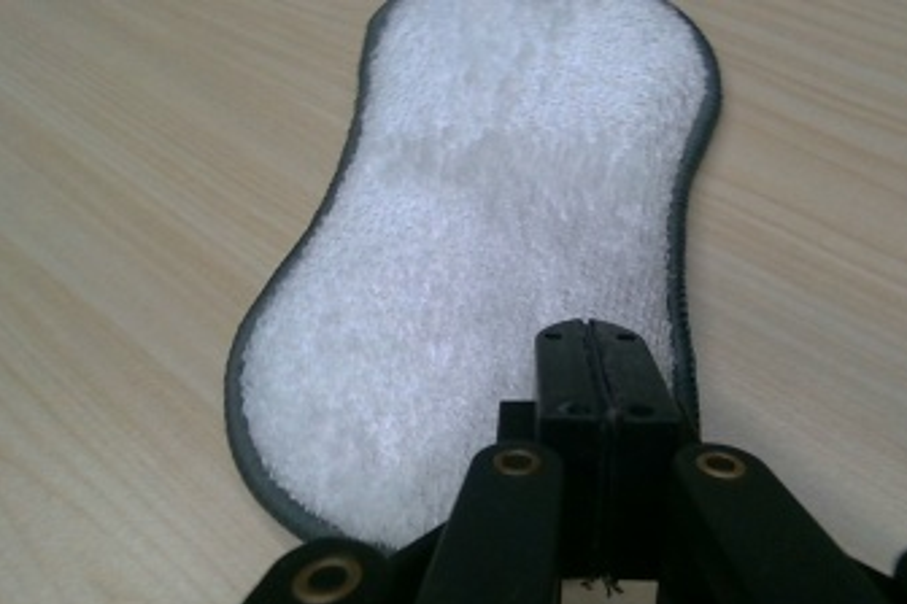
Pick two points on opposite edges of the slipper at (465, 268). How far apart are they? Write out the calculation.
Physical size: about 9.9 cm
Edges: (289, 255), (684, 286)
Size in the image = sqrt((684 - 289)^2 + (286 - 255)^2) = 396 px
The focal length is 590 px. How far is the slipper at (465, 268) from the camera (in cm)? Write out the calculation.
Distance = focal length * physical size / size in the image = 590 * 9.9 / 396 = 14.8 cm
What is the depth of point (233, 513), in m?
0.125
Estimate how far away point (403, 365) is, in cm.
13.5
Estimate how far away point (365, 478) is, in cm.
12.4
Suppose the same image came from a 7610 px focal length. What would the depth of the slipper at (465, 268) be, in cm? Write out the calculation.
Distance = focal length * physical size / size in the image = 7610 * 9.9 / 396 = 190.2 cm
